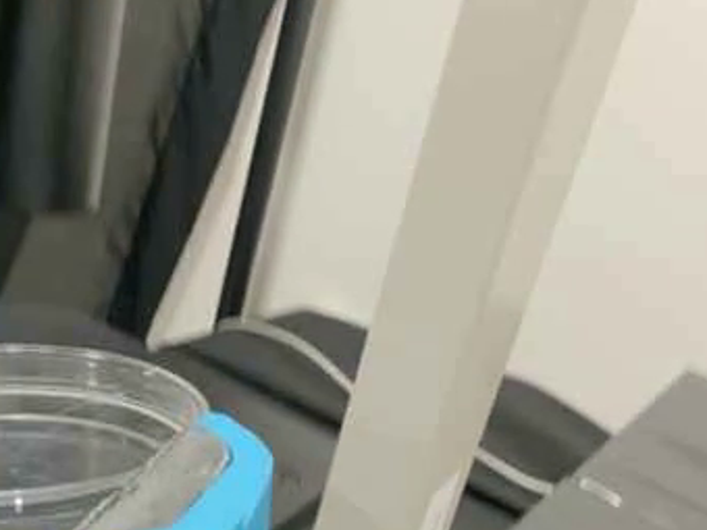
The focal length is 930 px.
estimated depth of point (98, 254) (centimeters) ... 120
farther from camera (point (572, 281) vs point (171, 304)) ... point (171, 304)
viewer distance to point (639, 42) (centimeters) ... 86
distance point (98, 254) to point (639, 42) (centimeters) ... 69
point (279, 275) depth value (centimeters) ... 113
